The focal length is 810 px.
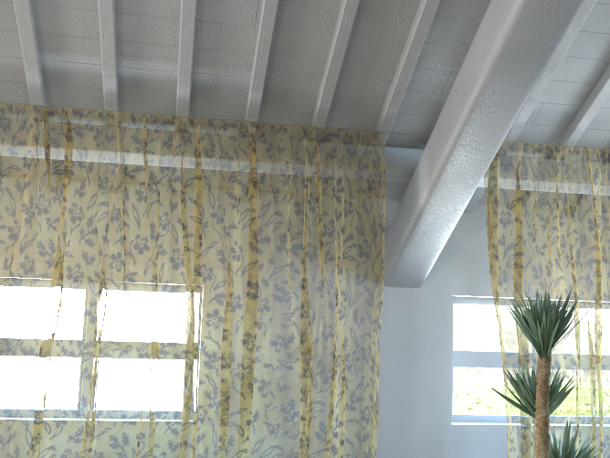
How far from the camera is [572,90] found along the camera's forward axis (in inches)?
199

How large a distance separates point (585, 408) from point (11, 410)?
751 centimetres

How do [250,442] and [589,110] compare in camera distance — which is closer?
[589,110]

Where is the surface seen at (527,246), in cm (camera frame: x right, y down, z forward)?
(314, 25, 1139)

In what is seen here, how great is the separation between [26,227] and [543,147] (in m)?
7.08

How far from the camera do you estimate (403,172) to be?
17.2 feet

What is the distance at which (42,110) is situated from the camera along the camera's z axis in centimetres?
1066

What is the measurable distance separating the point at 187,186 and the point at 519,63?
739 cm

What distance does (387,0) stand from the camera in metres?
4.38

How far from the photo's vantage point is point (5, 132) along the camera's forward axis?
10566 millimetres

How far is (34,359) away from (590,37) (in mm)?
7979

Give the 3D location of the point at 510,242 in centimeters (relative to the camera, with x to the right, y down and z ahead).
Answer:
(290, 19, 1133)

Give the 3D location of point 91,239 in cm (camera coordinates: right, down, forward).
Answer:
(-278, 13, 1061)

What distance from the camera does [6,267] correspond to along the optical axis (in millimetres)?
10125

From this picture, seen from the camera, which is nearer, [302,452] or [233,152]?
[233,152]

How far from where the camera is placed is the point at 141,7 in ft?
14.3

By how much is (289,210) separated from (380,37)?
5.65 m

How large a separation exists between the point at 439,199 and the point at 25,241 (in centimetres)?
708

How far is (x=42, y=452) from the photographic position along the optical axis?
9769mm

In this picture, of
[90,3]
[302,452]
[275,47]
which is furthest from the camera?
[302,452]

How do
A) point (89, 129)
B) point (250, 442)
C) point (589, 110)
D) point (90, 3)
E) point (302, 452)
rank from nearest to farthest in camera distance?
point (90, 3) < point (589, 110) < point (250, 442) < point (89, 129) < point (302, 452)

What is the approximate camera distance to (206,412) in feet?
33.2

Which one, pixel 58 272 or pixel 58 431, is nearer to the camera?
pixel 58 431
